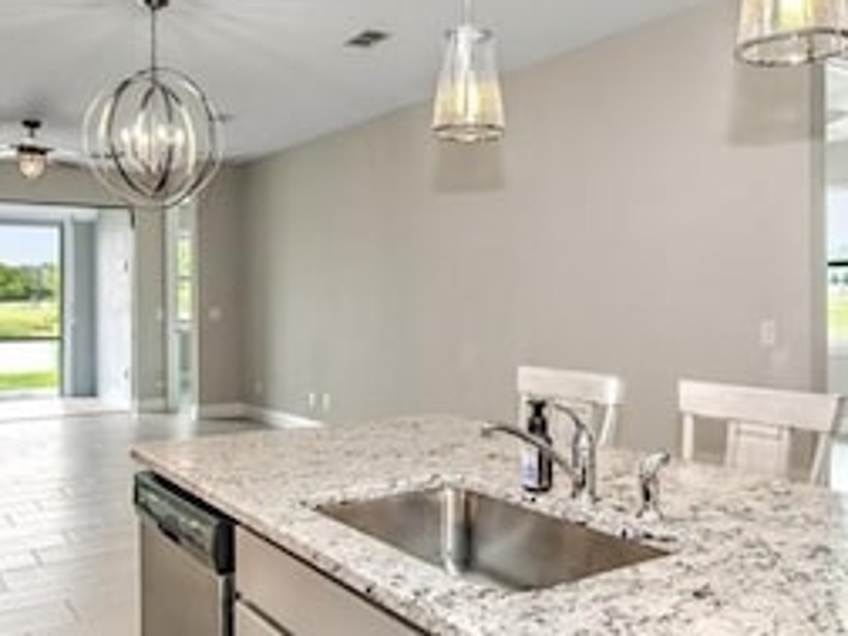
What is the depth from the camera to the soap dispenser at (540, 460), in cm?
191.7
